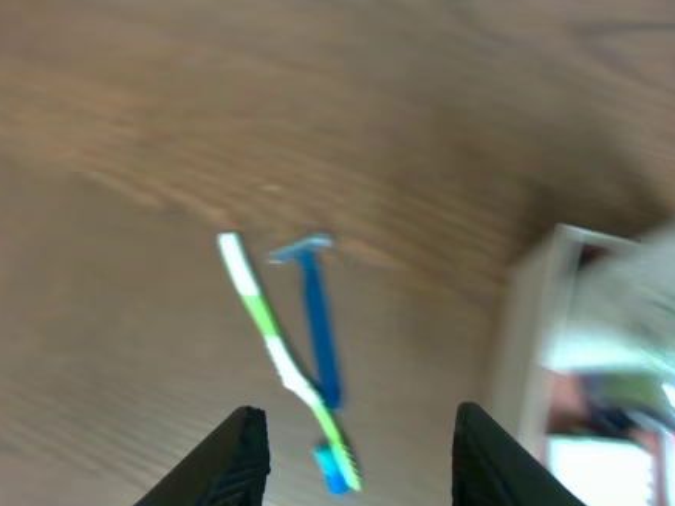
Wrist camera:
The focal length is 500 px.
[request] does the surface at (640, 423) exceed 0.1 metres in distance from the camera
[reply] yes
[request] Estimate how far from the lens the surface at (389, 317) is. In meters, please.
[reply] 0.342 metres
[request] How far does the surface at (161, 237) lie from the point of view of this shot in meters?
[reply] 0.362 metres
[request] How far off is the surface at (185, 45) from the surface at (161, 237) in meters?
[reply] 0.164 metres
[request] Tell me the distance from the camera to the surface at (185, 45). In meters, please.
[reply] 0.409 metres
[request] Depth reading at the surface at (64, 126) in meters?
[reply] 0.390 metres
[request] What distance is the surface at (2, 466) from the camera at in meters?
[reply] 0.321 metres
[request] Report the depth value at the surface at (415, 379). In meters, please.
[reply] 0.330 metres
